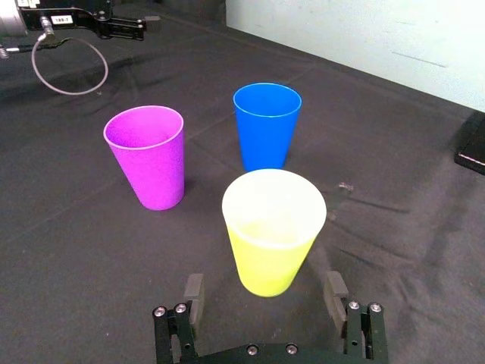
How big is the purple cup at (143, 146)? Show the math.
Actual span: about 9.2 cm
Opposite edges: (142, 106), (145, 206)
Span in the image = sqrt((145 - 142)^2 + (206 - 106)^2) = 100 px
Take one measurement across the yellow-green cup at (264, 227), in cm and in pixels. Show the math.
Actual span: about 5.7 cm
Opposite edges: (222, 204), (307, 251)
Span in the image = sqrt((307 - 222)^2 + (251 - 204)^2) = 97 px
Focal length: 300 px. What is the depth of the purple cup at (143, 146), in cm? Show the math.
Distance from the camera = focal length * actual span / span in the image = 300 * 9.2 / 100 = 27.6 cm
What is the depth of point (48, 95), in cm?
43.9
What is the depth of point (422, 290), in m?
0.233
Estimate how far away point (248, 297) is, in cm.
22.6
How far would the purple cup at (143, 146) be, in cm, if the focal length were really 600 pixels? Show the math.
Distance from the camera = focal length * actual span / span in the image = 600 * 9.2 / 100 = 55.2 cm
